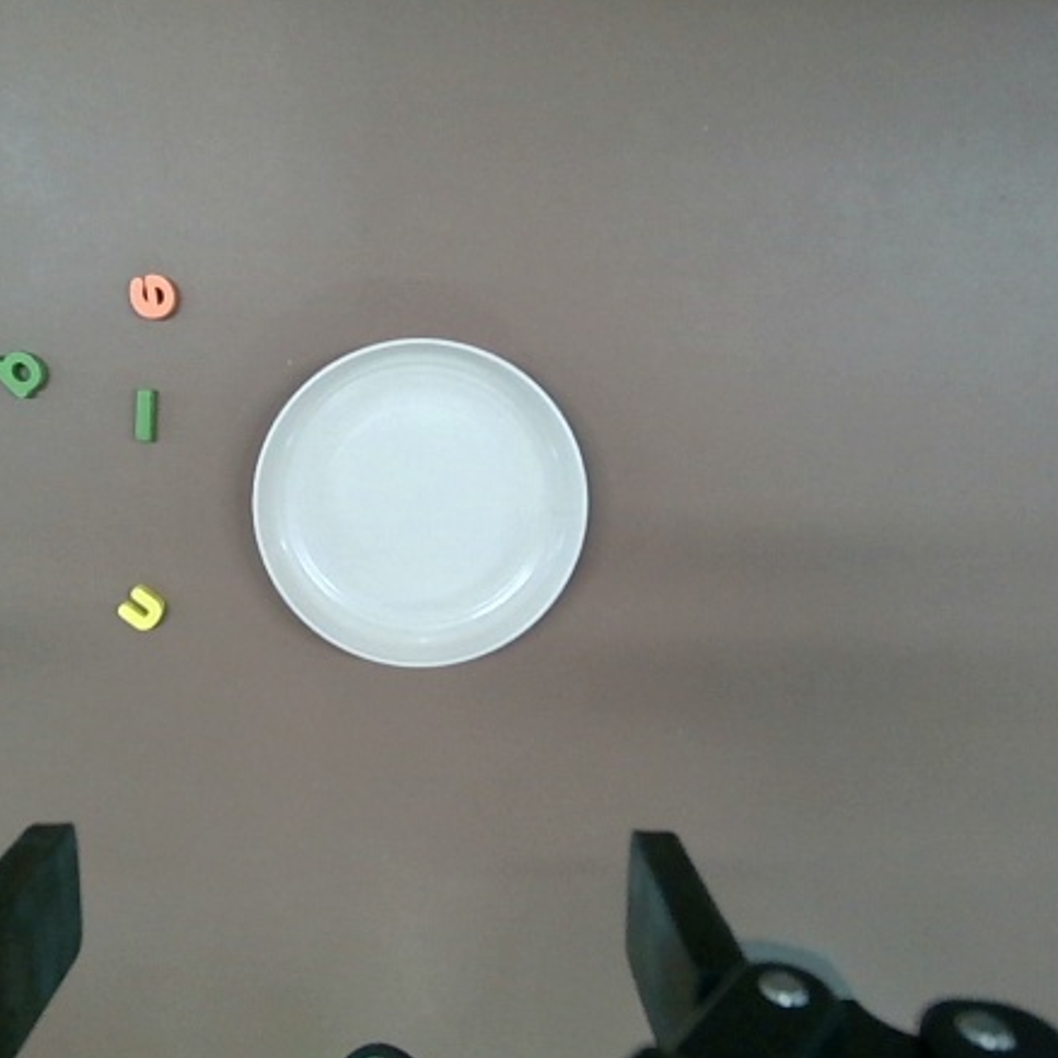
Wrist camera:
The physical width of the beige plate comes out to 19.9 cm.
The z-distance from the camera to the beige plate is 57.6 cm.
